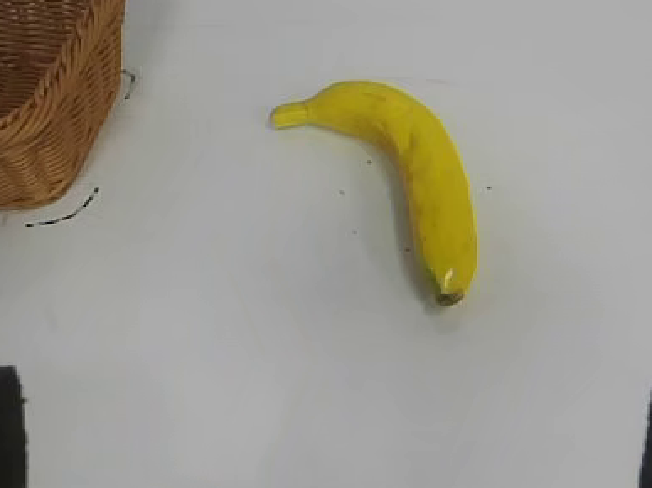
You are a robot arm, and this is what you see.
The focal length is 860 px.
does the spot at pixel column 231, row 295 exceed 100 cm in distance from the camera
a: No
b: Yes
a
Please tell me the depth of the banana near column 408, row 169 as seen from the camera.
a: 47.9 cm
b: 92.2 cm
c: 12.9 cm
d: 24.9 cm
a
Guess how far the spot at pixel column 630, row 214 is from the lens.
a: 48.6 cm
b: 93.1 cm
a
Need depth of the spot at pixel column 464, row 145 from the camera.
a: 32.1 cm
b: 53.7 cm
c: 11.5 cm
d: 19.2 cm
b
